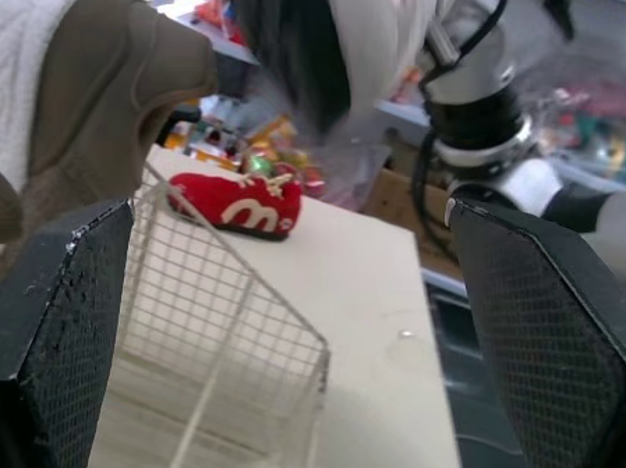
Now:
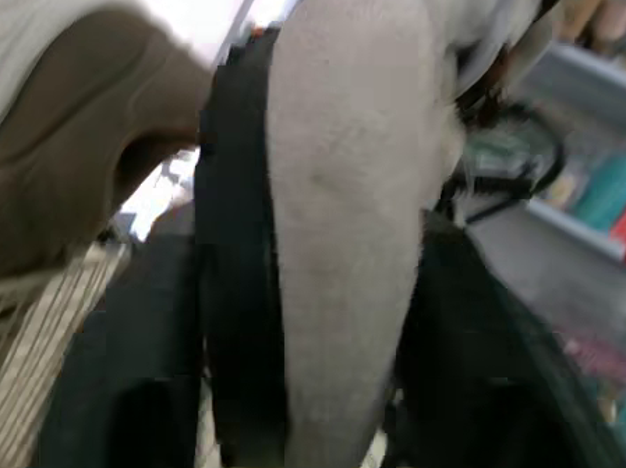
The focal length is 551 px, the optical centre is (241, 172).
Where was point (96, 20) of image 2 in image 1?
[76, 17]
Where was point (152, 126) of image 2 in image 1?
[157, 102]
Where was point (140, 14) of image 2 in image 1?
out of view
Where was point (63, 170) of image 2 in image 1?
[96, 160]
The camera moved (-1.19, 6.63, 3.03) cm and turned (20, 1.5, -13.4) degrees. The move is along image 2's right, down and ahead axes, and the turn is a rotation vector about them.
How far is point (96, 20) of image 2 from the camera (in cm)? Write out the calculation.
In image 1: (76, 17)
Lens distortion: small
Corrected for the turn = (76, 17) rotated by (-20, -1.5, 13.4) degrees = (85, 177)
Shift in y = 177 - 20 = 157 px
Pixels from centre = 177 - 172 = 5 px
Depth = (focal length · move down - pixels from centre · move ahead) / shift = (551 · 6.63 - 5 · 3.03) / 157 = (3653.13 - 15.15) / 157 = 3637.98 / 157 = 23.2 cm
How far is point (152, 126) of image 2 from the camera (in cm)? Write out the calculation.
In image 1: (157, 102)
Lens distortion: small
Corrected for the turn = (157, 102) rotated by (-20, -1.5, 13.4) degrees = (137, 275)
Shift in y = 275 - 126 = 149 px
Pixels from centre = 275 - 172 = 103 px
Depth = (focal length · move down - pixels from centre · move ahead) / shift = (551 · 6.63 - 103 · 3.03) / 149 = (3653.13 - 312.09) / 149 = 3341.04 / 149 = 22.4 cm
